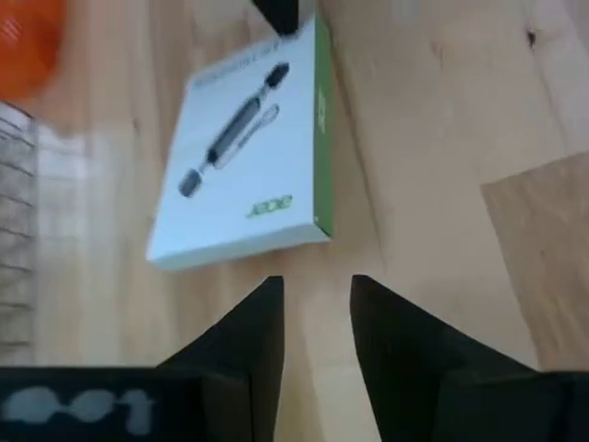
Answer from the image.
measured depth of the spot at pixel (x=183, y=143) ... 20 cm
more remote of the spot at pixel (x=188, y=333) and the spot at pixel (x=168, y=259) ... the spot at pixel (x=188, y=333)
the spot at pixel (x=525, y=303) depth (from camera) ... 14 cm
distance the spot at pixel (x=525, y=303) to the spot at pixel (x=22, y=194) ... 38 cm
